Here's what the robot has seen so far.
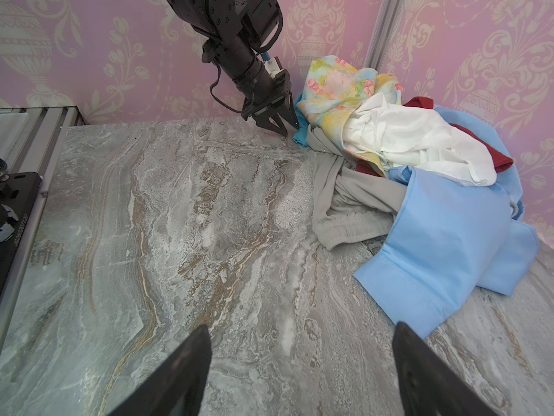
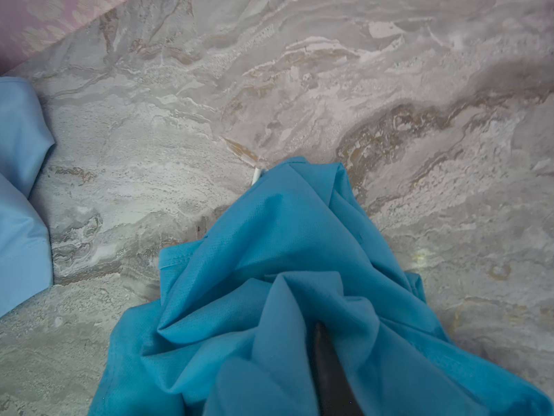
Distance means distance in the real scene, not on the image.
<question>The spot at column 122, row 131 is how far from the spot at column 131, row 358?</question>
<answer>25.7 cm or so.</answer>
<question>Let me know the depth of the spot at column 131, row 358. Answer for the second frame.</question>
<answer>Close to 15.8 cm.</answer>
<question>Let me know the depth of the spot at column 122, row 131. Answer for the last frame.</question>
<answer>I'd say 31.1 cm.</answer>
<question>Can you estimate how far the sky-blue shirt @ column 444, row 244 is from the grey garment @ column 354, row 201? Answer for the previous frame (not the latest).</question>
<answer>Roughly 12.4 cm.</answer>
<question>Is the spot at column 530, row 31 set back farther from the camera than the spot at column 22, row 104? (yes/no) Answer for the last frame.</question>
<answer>No.</answer>
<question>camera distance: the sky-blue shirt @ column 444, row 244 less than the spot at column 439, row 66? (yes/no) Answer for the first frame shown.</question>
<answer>Yes.</answer>
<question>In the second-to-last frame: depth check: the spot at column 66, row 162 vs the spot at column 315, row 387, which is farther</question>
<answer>The spot at column 66, row 162 sits farther back.</answer>
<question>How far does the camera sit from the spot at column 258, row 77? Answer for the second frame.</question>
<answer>Close to 26.3 cm.</answer>
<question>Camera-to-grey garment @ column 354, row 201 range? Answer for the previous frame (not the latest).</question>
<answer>It's about 33.8 cm away.</answer>
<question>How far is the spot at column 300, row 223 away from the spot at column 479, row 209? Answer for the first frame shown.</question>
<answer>I get 23.6 cm.</answer>
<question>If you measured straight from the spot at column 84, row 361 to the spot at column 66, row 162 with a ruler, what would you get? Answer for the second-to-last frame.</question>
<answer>About 29.7 cm.</answer>
